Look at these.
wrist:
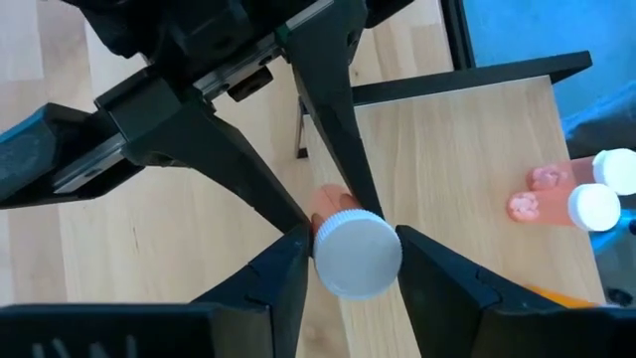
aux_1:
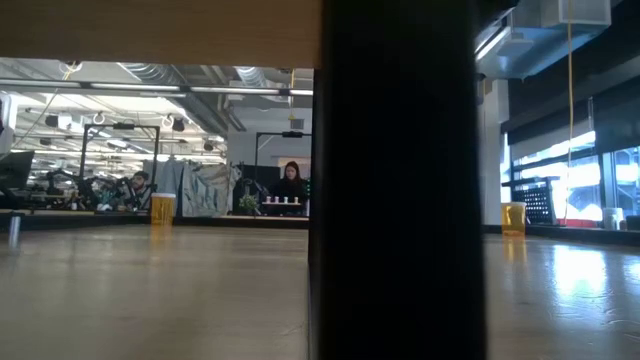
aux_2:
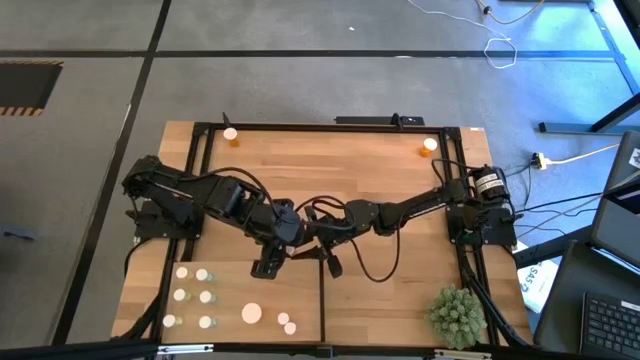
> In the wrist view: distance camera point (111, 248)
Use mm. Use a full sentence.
Point (111, 248) sits 343 millimetres from the camera.
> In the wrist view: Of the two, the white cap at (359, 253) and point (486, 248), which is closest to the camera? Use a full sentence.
Between the white cap at (359, 253) and point (486, 248), the one closer to the camera is the white cap at (359, 253).
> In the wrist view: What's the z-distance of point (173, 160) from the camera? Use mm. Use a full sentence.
From where the picture was taken, point (173, 160) is about 117 millimetres away.
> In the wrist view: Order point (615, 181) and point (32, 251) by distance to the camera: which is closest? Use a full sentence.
Point (615, 181) and point (32, 251) differ in depth, and the closer of them is point (615, 181).
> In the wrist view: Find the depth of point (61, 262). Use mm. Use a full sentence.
Point (61, 262) has a depth from the camera of 337 millimetres.
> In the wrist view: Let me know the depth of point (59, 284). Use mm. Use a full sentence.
In camera coordinates, point (59, 284) has a depth of 335 millimetres.
